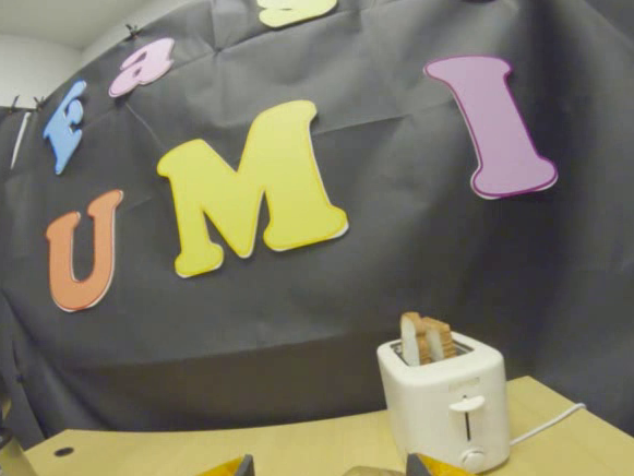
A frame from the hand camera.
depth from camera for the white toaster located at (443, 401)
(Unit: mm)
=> 308
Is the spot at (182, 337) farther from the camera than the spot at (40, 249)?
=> No.
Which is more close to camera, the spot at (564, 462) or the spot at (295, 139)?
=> spot at (564, 462)
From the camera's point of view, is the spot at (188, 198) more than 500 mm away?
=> Yes.
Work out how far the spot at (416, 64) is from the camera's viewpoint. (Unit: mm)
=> 610
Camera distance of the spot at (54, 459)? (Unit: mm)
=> 490
